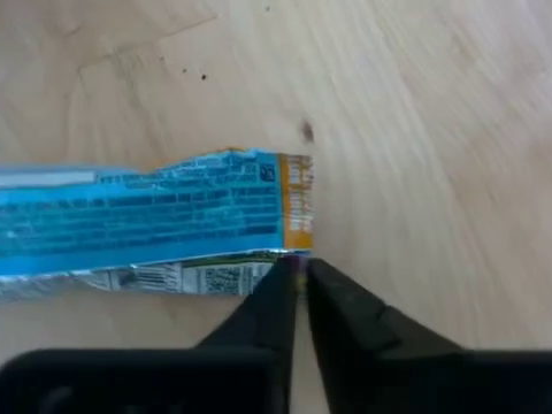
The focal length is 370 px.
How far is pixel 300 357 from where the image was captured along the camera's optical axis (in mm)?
107

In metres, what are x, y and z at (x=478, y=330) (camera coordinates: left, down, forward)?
(-0.059, 0.036, 0.110)

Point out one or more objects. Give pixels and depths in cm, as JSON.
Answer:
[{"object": "granola bar", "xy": [101, 224], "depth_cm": 9.7}]

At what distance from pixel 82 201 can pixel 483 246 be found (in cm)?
11.5

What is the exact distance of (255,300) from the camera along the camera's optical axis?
7.6 centimetres

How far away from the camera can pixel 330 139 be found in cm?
11.4

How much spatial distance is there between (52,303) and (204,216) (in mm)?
53

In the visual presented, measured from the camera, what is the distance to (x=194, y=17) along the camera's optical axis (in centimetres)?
11.5

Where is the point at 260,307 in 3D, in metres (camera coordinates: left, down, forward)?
(0.003, 0.020, 0.073)

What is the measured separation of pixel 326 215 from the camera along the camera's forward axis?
0.366ft

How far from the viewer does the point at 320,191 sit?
112 mm

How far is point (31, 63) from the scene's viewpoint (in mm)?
113

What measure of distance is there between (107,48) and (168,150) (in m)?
0.038

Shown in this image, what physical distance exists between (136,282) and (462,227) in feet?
0.315

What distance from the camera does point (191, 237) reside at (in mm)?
99
